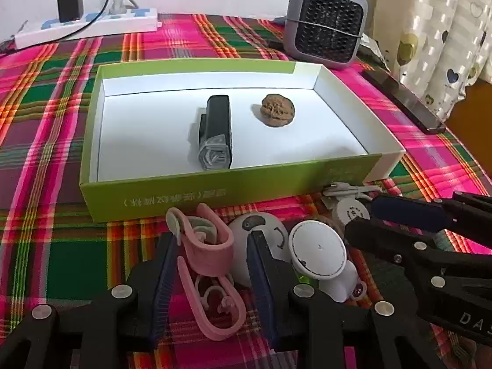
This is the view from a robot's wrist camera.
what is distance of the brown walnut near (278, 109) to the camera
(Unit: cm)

Roughly 22.2 centimeters.

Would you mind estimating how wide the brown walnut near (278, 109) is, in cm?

Best guess: 3.1 centimeters.

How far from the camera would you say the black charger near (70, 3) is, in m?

The black charger near (70, 3) sits about 0.342 meters away.

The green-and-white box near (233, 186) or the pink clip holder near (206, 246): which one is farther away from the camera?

The farther one is the green-and-white box.

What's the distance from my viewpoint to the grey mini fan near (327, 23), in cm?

About 32.0 centimeters.

